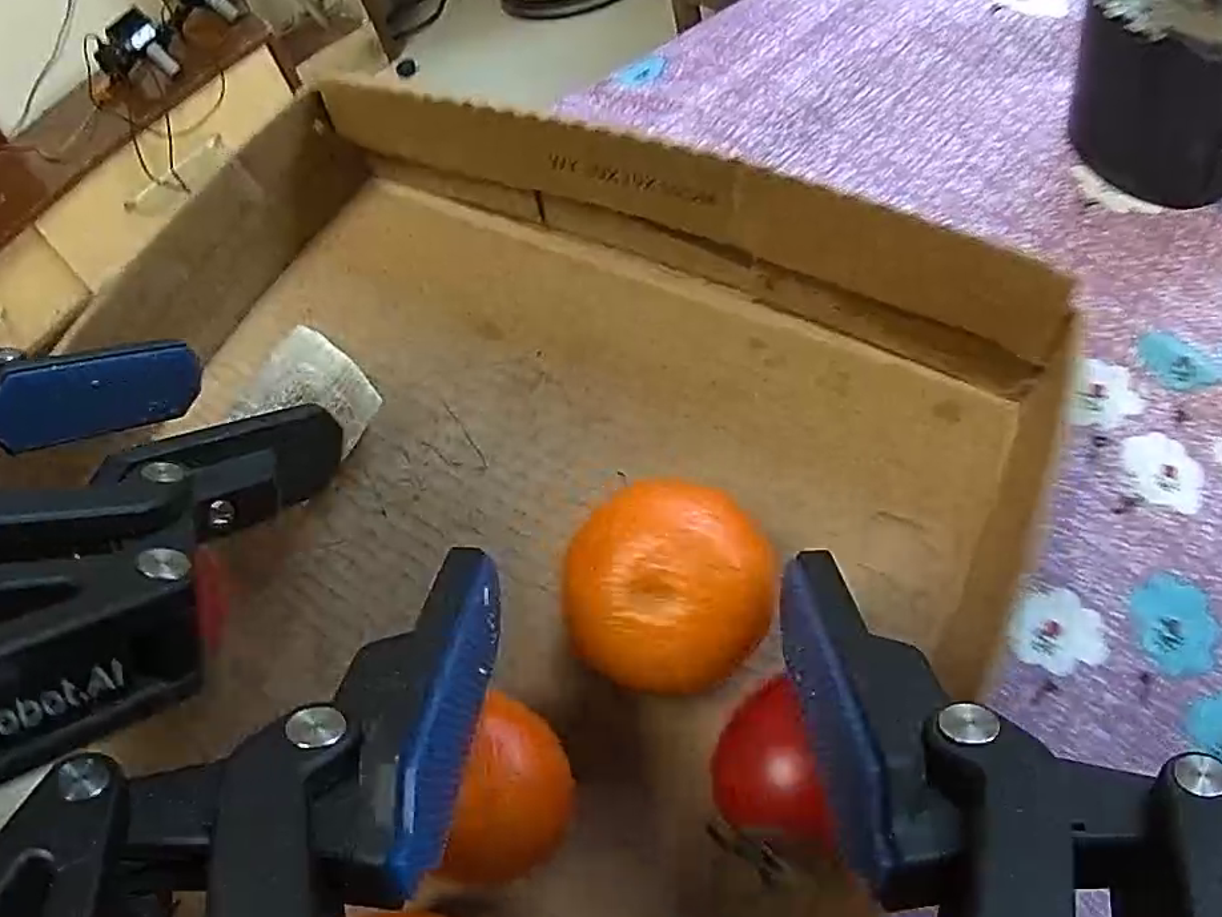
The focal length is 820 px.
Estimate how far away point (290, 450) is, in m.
0.142
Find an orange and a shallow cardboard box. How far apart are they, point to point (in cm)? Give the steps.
Orange: pixel (667, 575), depth ≈ 12.4 cm
Shallow cardboard box: pixel (571, 312), depth ≈ 19.4 cm
Offset across the image ≈ 4.9 cm
Depth offset = 19.4 − 12.4 = 7.0 cm
Straight-line distance = √(offset across the image² + depth offset²) = √(4.9² + 7.0²) = 8.5 cm
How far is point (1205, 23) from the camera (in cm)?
15.7
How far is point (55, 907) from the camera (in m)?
0.046
